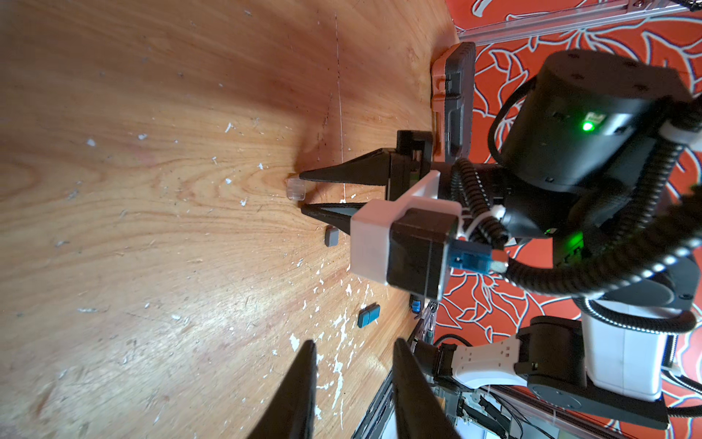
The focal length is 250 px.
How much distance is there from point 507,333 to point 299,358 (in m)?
0.904

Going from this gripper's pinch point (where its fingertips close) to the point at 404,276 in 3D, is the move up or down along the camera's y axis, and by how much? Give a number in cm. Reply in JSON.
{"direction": "up", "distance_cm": 2.1}

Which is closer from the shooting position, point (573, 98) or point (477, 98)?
point (573, 98)

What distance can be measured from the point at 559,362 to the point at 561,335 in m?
0.032

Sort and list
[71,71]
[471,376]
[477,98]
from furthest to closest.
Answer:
[477,98], [471,376], [71,71]

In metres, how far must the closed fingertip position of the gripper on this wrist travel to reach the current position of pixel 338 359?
0.245

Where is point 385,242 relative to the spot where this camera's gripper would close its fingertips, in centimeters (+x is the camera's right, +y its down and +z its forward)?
(1.5, -3.7, 2.6)

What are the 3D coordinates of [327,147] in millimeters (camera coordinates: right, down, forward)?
(-26, -59, 239)

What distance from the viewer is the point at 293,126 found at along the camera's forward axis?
19.8 cm

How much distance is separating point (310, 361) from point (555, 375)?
38.6 cm

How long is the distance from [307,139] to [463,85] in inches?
16.34

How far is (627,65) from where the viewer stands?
13.8 cm

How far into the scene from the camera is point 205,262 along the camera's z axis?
0.151 m

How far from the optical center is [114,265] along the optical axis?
0.115 metres

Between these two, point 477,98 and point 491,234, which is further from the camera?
point 477,98

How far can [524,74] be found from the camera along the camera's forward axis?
2.171 feet

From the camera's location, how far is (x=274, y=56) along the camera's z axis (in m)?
0.175

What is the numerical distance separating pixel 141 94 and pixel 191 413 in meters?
0.176

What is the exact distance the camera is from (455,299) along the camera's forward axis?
843 millimetres

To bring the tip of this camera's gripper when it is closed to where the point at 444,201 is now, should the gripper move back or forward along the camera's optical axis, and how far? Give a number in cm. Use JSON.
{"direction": "forward", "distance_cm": 4.0}

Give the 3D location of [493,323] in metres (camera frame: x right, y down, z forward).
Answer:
(0.443, 0.332, 0.788)

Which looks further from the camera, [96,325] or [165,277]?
[165,277]

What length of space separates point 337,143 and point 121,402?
22.5cm

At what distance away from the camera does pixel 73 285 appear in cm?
10.4

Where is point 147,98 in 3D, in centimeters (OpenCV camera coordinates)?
(-10.0, -5.1, 11.8)

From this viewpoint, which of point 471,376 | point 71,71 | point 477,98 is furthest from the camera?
point 477,98

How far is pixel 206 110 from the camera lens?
0.141 metres
